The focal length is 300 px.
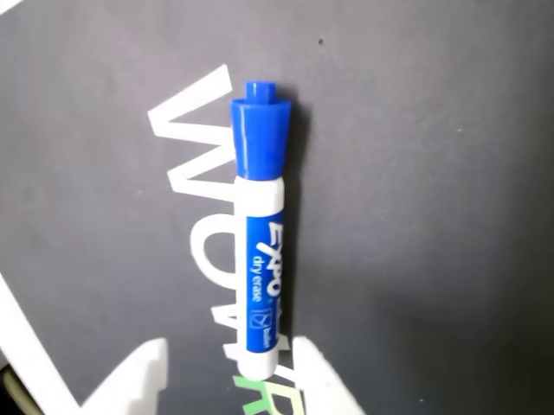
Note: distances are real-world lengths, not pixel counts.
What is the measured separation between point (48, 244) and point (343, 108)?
18.1 centimetres

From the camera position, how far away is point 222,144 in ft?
0.36

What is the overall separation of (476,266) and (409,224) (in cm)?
2.5

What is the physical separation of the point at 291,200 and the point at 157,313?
4.25 inches

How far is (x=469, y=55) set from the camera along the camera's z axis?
7.7cm

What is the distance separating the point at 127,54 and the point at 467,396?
0.19m

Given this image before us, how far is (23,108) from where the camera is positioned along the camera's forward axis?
13.8cm

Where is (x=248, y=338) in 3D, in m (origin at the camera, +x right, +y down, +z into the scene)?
(-0.011, 0.051, 0.121)

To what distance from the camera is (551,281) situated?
0.09 m

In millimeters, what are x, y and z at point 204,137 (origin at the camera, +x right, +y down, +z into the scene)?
(-26, -28, 112)

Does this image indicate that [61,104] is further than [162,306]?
No

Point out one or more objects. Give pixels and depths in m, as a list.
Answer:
- blue marker [262,234]: 0.099 m

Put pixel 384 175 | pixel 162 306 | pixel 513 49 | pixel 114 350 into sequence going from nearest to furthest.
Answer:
1. pixel 513 49
2. pixel 384 175
3. pixel 162 306
4. pixel 114 350

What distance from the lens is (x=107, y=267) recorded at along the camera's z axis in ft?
0.54

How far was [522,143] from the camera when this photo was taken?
8.1cm

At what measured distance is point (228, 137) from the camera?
10.9cm

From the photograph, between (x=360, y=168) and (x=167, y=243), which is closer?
(x=360, y=168)

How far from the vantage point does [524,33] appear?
71mm
